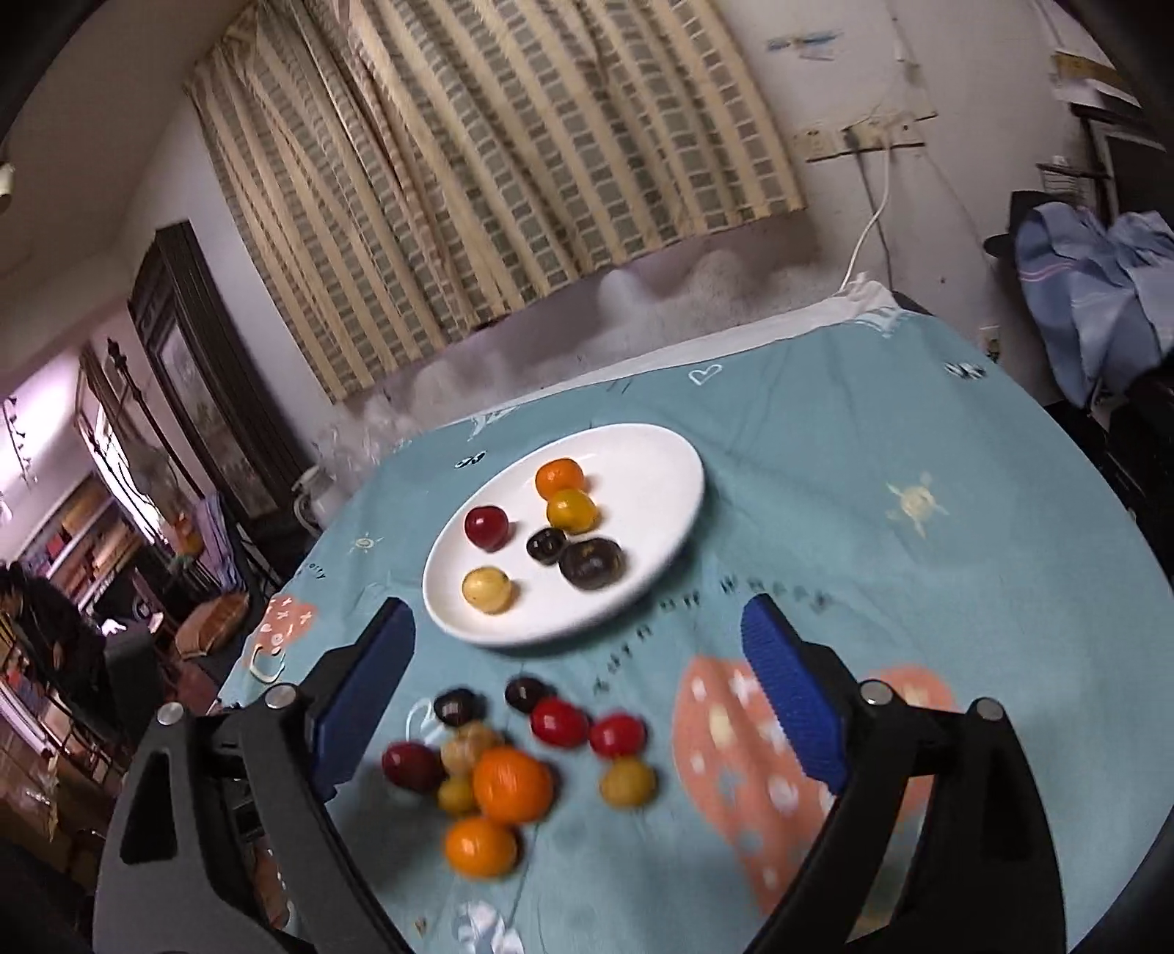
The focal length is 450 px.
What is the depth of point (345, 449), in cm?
120.3
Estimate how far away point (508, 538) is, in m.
0.428
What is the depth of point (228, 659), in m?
1.335
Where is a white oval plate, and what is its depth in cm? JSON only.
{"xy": [646, 478], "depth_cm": 40.2}
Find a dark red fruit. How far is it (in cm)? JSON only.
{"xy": [564, 726], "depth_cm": 22.4}
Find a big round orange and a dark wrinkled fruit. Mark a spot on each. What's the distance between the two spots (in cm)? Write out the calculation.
Big round orange: at (511, 783), depth ≈ 19.2 cm
Dark wrinkled fruit: at (588, 564), depth ≈ 31.3 cm
Difference in the image plane ≈ 10.4 cm
Depth difference = 31.3 - 19.2 = 12.1 cm
Distance = sqrt(difference in the image plane^2 + depth difference^2) = sqrt(10.4^2 + 12.1^2) = 16.0 cm
